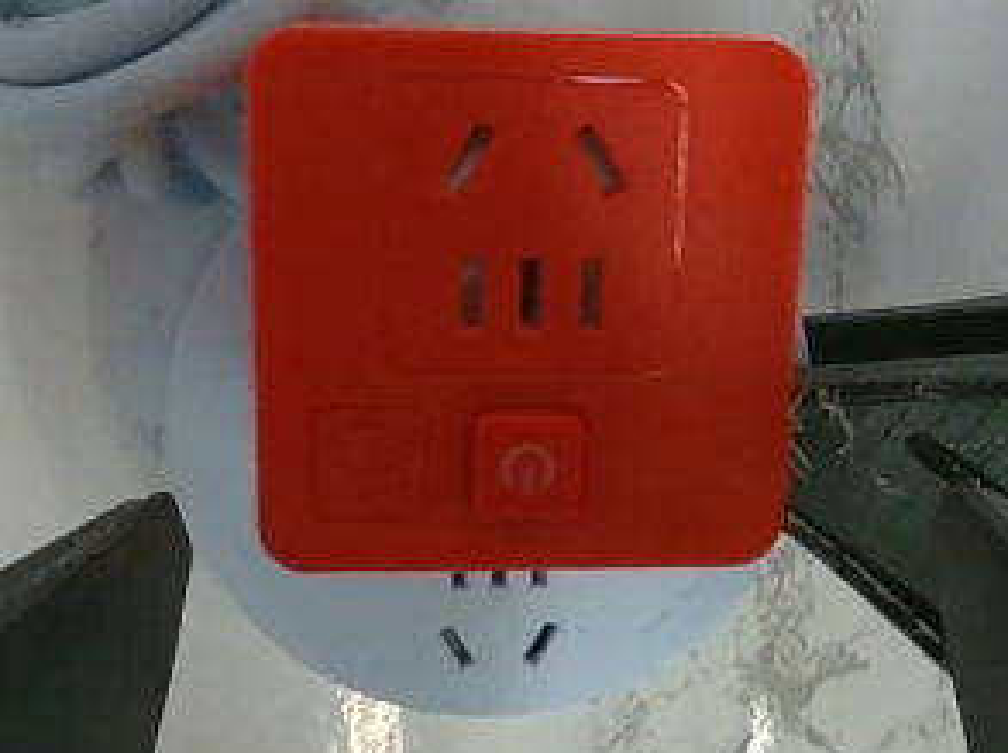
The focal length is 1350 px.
Operator: Express the location of the orange-red cube socket relative to the camera as a 3D vector in centimeters, with the axes being x right, y down, z forward.
Robot: [-0.4, -1.3, 14.2]
